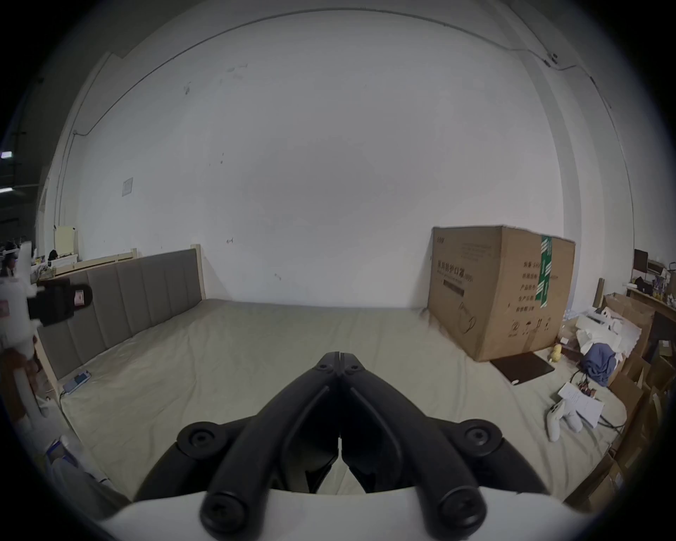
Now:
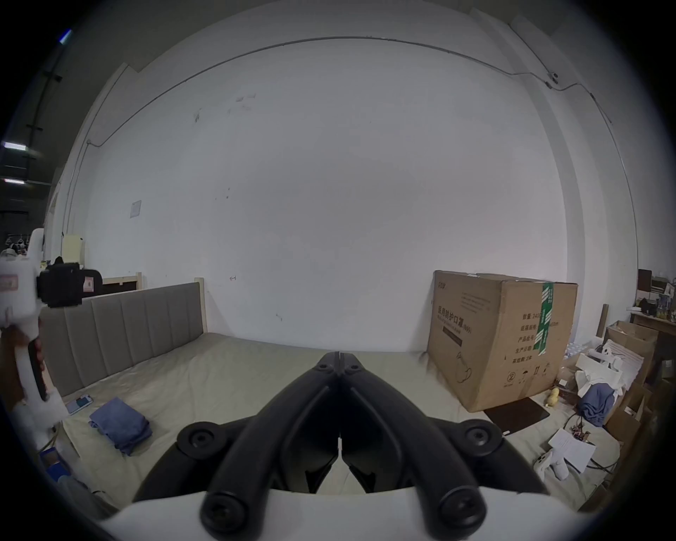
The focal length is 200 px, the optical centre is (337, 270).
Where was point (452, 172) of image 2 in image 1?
[448, 132]
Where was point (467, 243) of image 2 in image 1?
[464, 201]
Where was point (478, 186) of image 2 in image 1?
[474, 148]
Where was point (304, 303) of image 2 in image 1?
[303, 261]
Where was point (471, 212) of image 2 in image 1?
[468, 172]
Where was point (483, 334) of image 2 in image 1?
[486, 280]
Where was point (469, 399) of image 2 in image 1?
[474, 348]
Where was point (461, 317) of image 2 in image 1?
[462, 268]
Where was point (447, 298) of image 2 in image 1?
[446, 251]
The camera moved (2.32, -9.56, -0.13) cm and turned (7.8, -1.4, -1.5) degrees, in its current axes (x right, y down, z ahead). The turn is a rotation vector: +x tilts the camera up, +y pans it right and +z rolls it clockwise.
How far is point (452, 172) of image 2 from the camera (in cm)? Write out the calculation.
Same point in image 1: (448, 132)
Lens distortion: too large to triangulate
Estimated depth ≈ 104.1 cm
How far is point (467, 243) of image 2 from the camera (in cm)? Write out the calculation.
Same point in image 1: (464, 201)
Lens distortion: too large to triangulate
Estimated depth ≈ 106.4 cm
